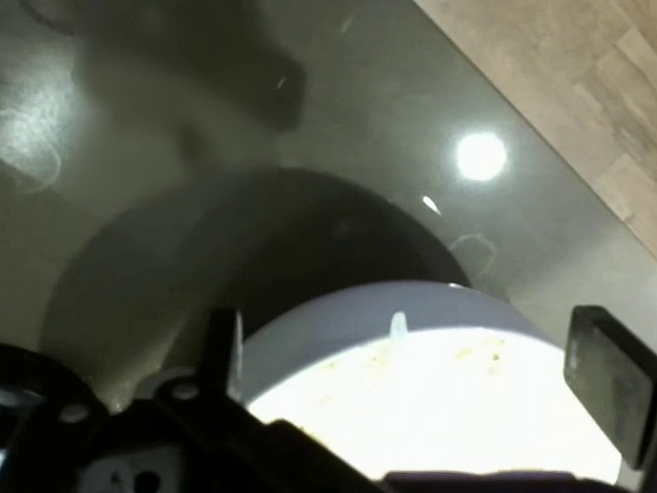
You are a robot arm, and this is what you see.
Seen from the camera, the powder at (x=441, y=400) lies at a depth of 0.217 m.
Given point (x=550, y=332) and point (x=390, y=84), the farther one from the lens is point (x=550, y=332).
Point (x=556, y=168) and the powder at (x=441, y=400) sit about 0.101 m from each other.
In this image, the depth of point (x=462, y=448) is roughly 0.239 m.
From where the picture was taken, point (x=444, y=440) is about 0.235 m away.
